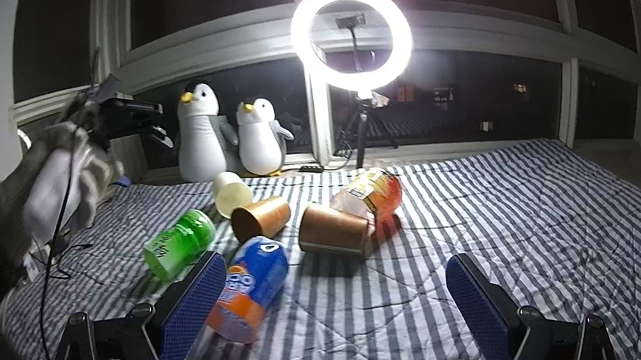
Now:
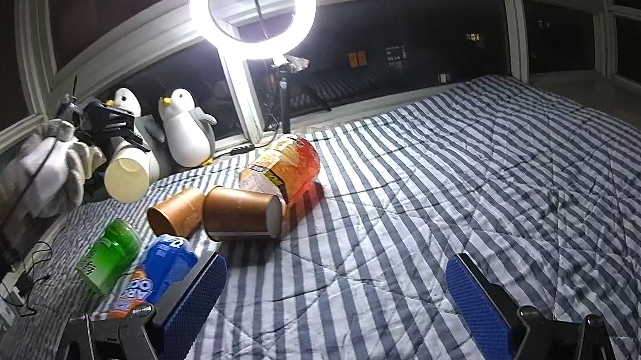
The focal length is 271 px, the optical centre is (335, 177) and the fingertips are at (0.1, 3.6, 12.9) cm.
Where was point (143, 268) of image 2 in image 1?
[243, 264]
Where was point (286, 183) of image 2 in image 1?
[378, 211]
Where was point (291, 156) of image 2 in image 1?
[383, 188]
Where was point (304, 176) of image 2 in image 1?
[390, 207]
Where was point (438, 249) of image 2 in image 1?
[496, 282]
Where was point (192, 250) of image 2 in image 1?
[287, 255]
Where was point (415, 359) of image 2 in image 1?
out of view
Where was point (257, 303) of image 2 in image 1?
[348, 309]
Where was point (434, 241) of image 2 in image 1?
[494, 275]
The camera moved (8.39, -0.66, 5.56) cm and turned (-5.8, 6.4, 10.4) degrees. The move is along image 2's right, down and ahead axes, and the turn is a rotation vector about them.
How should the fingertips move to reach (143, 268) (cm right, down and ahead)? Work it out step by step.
In image 1: (243, 264)
Lens distortion: too large to triangulate
Depth by eye ≈ 21.6 cm
Right of the camera ≈ -19.9 cm
Down from the camera ≈ 9.4 cm
From the fingertips = (right, down, depth) - fingertips = (-19.9, 9.4, 21.6) - (0.1, 3.6, 12.9) = (-20.0, 5.8, 8.7) cm
If I closed now, would that point be between the fingertips? no
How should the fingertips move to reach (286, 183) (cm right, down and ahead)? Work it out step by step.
In image 1: (378, 211)
Lens distortion: small
With the camera's turn undone = (378, 211) rotated by (5.8, -6.4, -10.4) degrees = (350, 178)
Parallax in x = 350 - 286 = 64 px
Pixels from centre = 350 - 335 = 15 px
Depth = (focal length · move right - pixels from centre · move ahead) / parallax = (271 · 8.39 - 15 · 5.56) / 64 = (2273.69 - 83.4) / 64 = 2190.29 / 64 = 34.2 cm
Right of the camera = (x - centre x) · depth / focal length = (286 - 335) · 34.2 / 271 = -6.2 cm
Down from the camera = (y - centre y) · depth / focal length = (183 - 177) · 34.2 / 271 = 0.8 cm
From the fingertips = (right, down, depth) - fingertips = (-6.2, 0.8, 34.2) - (0.1, 3.6, 12.9) = (-6.3, -2.8, 21.3) cm
If I closed now, would that point be between the fingertips? no
